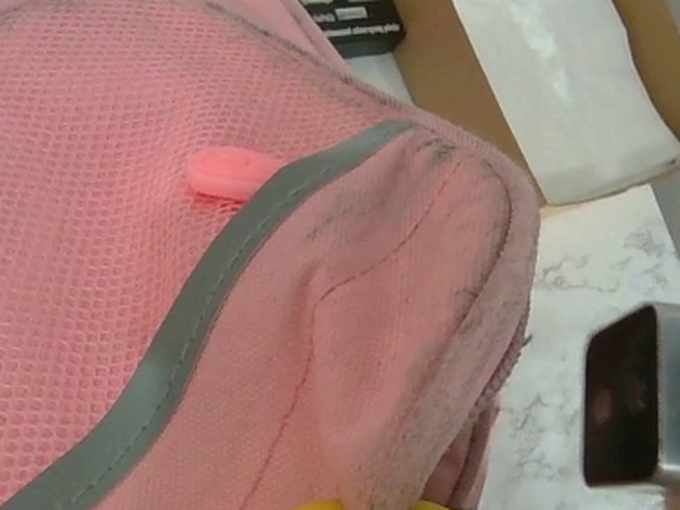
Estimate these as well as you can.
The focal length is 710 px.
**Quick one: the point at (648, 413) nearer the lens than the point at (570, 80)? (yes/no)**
Yes.

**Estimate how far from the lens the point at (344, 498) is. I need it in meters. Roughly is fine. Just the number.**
0.08

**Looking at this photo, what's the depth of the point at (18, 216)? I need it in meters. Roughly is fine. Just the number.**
0.16

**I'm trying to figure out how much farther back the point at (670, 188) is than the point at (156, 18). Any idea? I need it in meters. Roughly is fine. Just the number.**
0.39

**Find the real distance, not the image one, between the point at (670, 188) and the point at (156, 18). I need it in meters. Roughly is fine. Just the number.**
0.50

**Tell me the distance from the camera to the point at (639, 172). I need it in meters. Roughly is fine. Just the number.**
0.47

